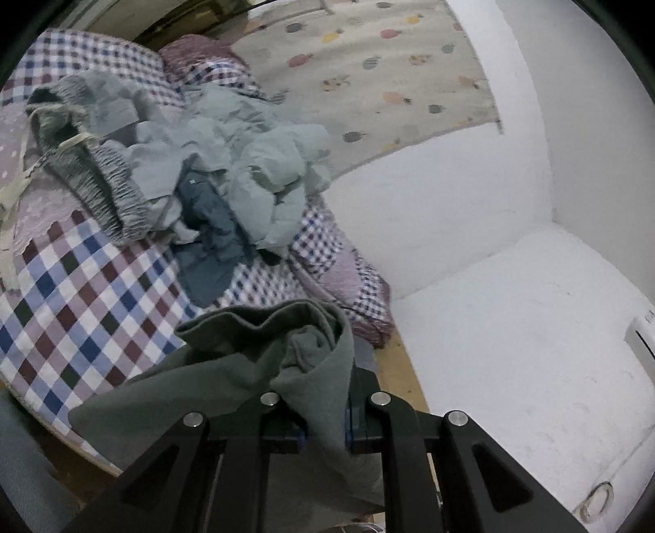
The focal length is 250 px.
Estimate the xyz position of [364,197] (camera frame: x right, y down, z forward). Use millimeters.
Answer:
(263, -539, 1490)

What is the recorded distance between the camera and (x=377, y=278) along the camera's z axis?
5.082 ft

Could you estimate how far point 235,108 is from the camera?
67.3cm

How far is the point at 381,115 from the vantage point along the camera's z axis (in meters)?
1.212

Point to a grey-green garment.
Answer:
[262,361]

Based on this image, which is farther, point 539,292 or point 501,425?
point 539,292

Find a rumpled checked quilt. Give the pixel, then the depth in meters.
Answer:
(348, 283), 1.271 meters

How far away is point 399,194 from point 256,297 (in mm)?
1206

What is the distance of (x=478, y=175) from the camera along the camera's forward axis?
4.688 feet

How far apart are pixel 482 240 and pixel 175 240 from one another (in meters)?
2.049

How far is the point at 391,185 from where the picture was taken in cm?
145.9

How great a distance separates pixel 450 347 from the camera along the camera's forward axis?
1393 mm

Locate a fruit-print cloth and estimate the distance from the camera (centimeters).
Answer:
(369, 70), 104.4 centimeters

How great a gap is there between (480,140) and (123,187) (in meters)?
1.928

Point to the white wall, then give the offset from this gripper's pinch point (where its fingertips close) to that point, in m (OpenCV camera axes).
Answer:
(450, 213), offset (0.917, -0.541, 1.457)

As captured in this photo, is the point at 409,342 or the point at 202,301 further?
the point at 409,342

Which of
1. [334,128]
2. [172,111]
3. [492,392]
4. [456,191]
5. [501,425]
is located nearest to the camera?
[172,111]

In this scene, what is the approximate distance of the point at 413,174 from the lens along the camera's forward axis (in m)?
1.426

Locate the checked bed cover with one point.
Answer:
[82, 295]

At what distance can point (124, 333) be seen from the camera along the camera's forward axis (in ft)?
0.830

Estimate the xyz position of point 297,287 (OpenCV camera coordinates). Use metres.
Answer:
(-0.117, 0.013, 1.147)

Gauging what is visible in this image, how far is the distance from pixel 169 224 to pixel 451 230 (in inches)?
70.58
